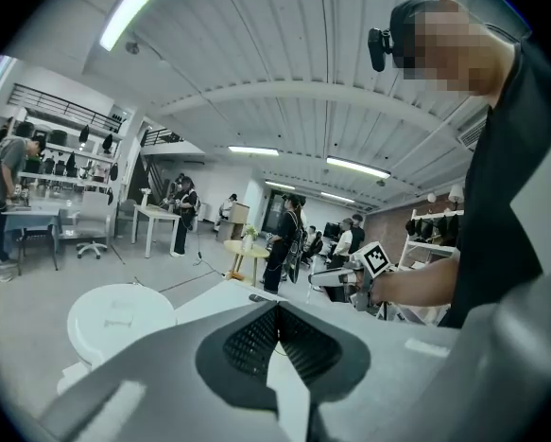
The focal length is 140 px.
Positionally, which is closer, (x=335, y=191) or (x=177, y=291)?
(x=177, y=291)

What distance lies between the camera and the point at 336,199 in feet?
14.922

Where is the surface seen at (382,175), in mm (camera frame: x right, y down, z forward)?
(1896, -833, 2168)

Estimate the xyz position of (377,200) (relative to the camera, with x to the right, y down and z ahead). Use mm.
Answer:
(3437, -742, 4238)

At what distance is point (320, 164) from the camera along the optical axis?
336.2 cm

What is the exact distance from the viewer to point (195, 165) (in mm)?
4889

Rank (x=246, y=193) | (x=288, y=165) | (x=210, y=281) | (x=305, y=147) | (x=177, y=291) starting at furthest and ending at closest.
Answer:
(x=246, y=193) → (x=288, y=165) → (x=305, y=147) → (x=210, y=281) → (x=177, y=291)

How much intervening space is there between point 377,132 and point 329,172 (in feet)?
6.464

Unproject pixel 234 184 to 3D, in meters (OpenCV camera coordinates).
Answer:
(-1.349, -1.240, 4.617)

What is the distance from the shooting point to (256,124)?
254.8cm

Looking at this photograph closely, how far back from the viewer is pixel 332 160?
2385 mm

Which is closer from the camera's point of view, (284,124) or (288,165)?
(284,124)

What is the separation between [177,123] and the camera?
2745mm

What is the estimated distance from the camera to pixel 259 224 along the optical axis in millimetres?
4924

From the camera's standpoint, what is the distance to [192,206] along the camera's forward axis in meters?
2.449

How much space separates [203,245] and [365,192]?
4.973 meters

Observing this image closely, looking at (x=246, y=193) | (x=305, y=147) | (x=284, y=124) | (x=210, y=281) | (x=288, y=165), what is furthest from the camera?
(x=246, y=193)

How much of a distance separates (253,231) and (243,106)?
84.86 inches

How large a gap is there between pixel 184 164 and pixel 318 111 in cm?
527.8

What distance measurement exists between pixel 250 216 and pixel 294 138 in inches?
112.34

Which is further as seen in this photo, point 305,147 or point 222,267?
point 305,147

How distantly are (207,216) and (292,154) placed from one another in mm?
3503

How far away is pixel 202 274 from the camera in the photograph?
2027mm
